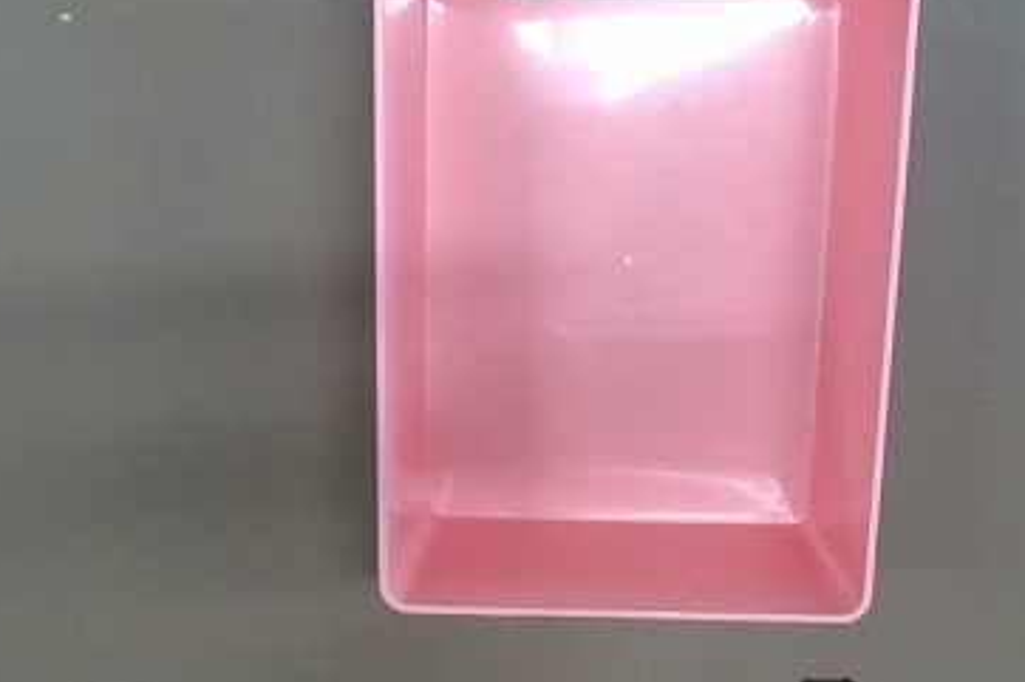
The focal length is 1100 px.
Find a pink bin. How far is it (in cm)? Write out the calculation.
Position in the image: (856, 298)
Opposite edges: (377, 273), (895, 283)
Size in the image = sqrt((895 - 377)**2 + (283 - 273)**2) = 518 px
Real size ~ 24.4 cm
Distance = focal length * real size / size in the image = 1100 * 24.4 / 518 = 51.8 cm
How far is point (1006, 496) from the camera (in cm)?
62.5
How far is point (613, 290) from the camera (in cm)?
60.6
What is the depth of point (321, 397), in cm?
61.9
